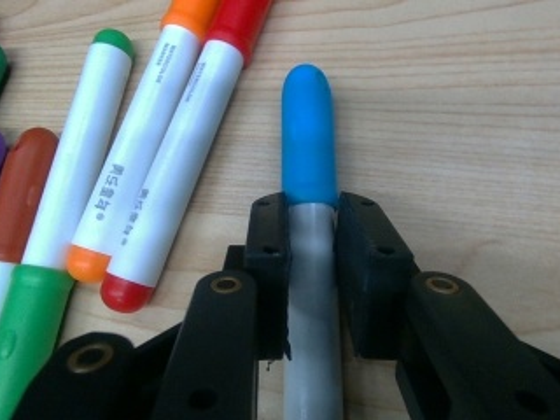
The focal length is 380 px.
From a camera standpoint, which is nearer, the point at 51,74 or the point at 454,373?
the point at 454,373

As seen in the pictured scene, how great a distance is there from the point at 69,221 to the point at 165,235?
0.107 ft

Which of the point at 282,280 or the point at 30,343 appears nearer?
the point at 282,280

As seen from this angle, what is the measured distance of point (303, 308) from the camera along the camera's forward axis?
8.7 centimetres

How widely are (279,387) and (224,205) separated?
5.7cm

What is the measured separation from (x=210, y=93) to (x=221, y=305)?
3.14 inches

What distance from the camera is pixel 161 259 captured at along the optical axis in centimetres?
11.4

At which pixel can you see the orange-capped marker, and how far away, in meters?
[132,149], 0.120 meters

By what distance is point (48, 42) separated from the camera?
6.25 inches

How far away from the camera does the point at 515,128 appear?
117 millimetres

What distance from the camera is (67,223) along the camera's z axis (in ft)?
0.387

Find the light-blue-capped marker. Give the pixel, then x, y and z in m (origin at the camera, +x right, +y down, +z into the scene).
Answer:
(308, 140), at (0.007, -0.018, 0.097)

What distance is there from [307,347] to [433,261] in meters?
0.048

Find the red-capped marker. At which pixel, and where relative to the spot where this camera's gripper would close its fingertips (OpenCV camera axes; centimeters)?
(184,149), offset (-3.7, -2.5, 0.5)

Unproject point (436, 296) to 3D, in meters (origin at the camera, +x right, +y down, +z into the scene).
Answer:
(0.027, 0.015, 0.067)

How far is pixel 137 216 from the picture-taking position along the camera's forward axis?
0.113 meters

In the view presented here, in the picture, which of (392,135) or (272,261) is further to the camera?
(392,135)

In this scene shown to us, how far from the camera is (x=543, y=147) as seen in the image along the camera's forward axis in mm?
114

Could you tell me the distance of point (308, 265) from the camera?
0.090 metres

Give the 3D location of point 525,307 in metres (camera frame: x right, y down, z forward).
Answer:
(0.066, 0.026, 0.103)
